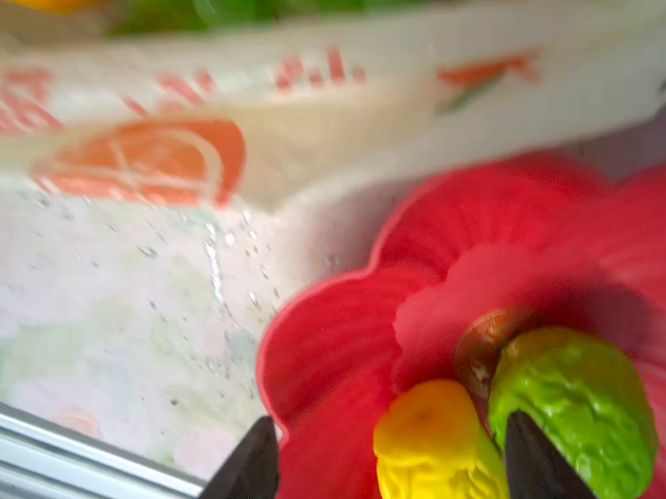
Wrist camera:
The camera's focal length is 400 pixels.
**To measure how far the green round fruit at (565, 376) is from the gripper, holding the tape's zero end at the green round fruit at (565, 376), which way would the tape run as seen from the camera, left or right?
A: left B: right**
A

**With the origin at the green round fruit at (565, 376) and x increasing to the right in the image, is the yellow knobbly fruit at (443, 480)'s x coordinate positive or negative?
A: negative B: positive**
A

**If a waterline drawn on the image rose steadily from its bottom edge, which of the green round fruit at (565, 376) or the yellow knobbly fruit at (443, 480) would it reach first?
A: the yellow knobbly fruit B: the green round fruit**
A

